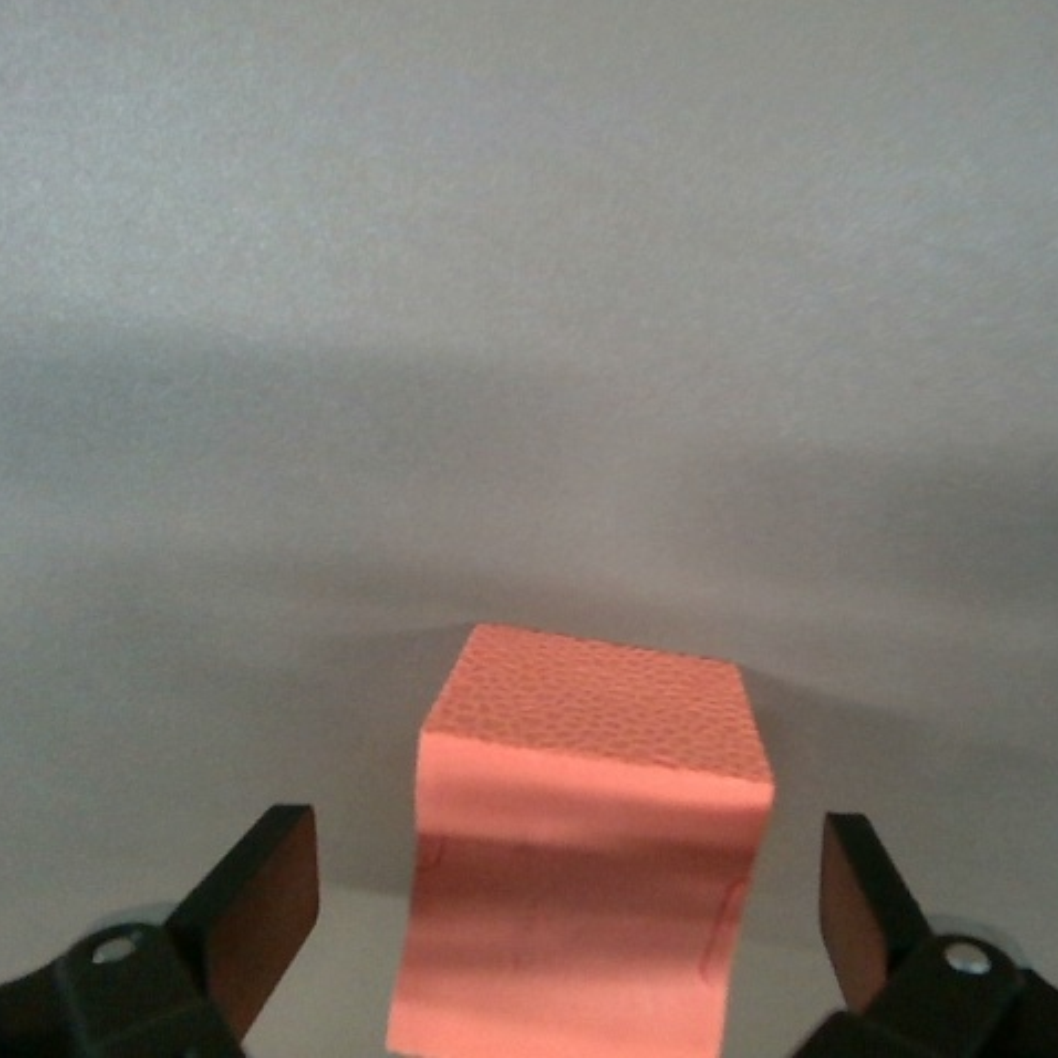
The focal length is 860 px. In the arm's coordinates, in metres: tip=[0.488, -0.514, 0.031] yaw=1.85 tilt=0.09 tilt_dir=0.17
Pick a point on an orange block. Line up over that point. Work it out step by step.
Orange block: at (596, 791)
Going straight down, the gripper lands at: (570, 860)
Error right in the image ≈ 0.007 m
Error up in the image ≈ 0.025 m
Image right, in the arm's axes = (cos(yaw), sin(yaw)) = (cos(1.85), sin(1.85)) = (-0.276, 0.961)
Image up, in the arm's axes = (-sin(yaw), cos(yaw)) = (-0.961, -0.276)
Move = error right × image right + error up × image up = 0.007 × (-0.276, 0.961) + 0.025 × (-0.961, -0.276) = (-0.026, 0.000) m
New position = tip + move = (0.488, -0.514) + (-0.026, 0.000) = (0.462, -0.514) m
Length of the move = √((-0.026)² + 0.000²) = 0.026 m
Lined up to begin with (within 0.02 m)? 0.026 ≥ 0.02, so no
